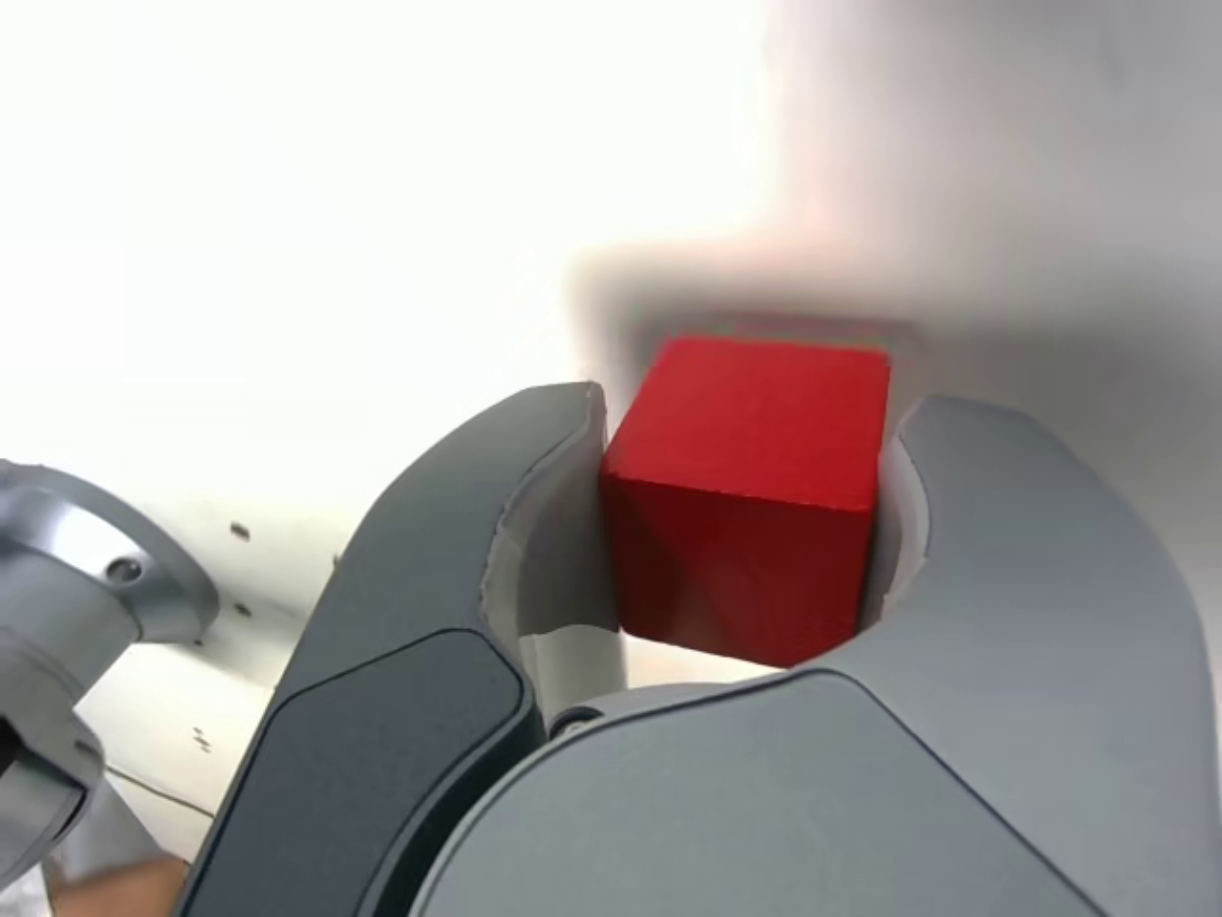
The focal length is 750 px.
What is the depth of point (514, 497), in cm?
9.1
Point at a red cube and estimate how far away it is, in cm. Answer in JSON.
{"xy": [755, 490], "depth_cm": 10.0}
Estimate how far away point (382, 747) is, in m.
0.065
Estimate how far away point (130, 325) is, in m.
0.220
